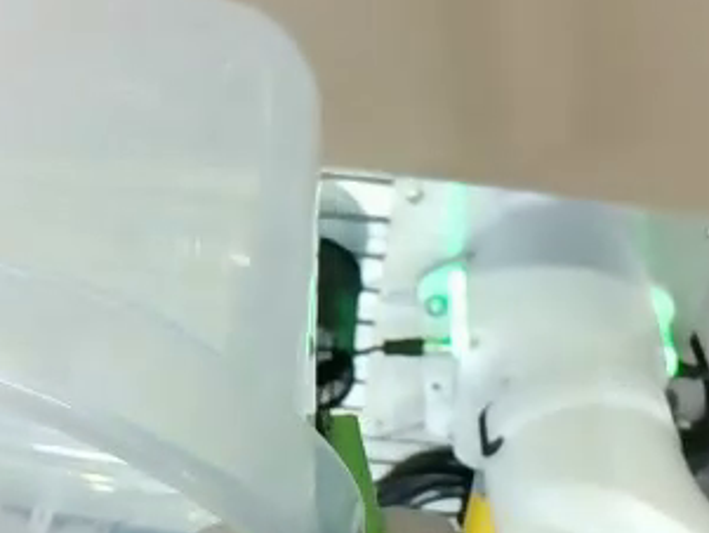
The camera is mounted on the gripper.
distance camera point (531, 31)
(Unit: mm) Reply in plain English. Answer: The range from the camera to point (531, 31) is 357mm.
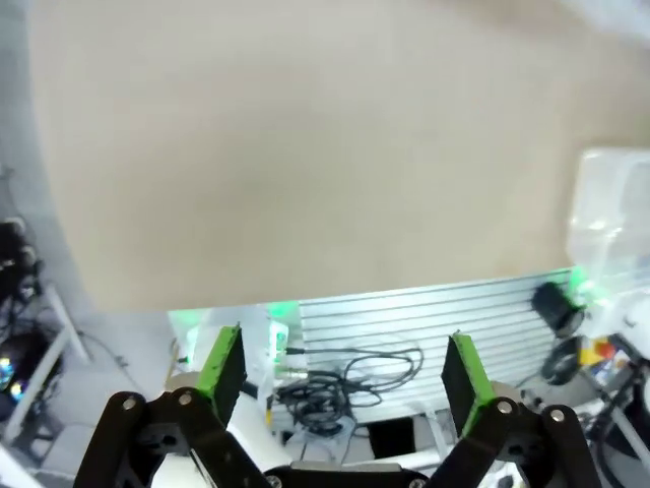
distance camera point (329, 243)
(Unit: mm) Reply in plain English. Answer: The range from the camera to point (329, 243) is 438mm.
